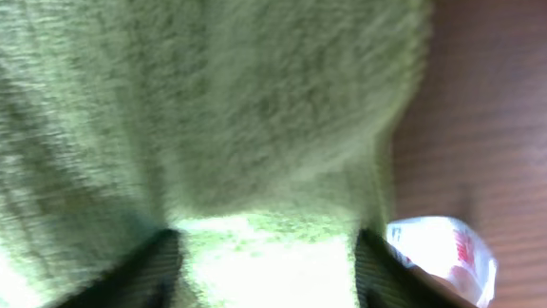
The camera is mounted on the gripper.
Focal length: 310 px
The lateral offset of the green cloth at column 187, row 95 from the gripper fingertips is 1.8cm left.
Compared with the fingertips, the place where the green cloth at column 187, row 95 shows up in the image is higher.
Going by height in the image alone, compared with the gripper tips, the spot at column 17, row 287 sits lower.
